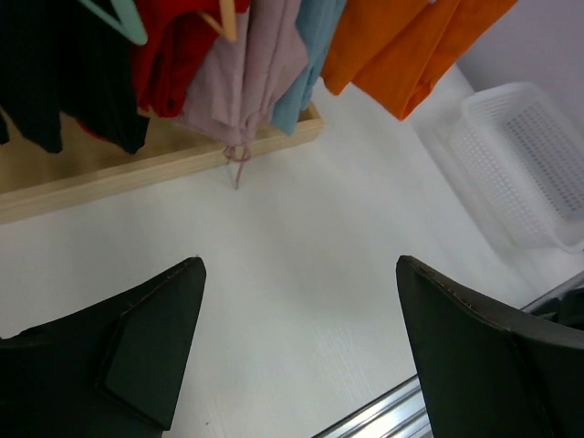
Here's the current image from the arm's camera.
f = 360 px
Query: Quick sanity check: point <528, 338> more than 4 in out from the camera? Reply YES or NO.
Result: NO
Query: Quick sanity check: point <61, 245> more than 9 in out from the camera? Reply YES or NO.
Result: YES
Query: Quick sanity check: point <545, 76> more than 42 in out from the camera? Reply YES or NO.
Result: NO
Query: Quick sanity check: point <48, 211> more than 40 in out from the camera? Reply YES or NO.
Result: NO
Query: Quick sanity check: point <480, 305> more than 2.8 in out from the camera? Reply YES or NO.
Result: YES
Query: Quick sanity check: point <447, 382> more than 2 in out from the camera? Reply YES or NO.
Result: YES
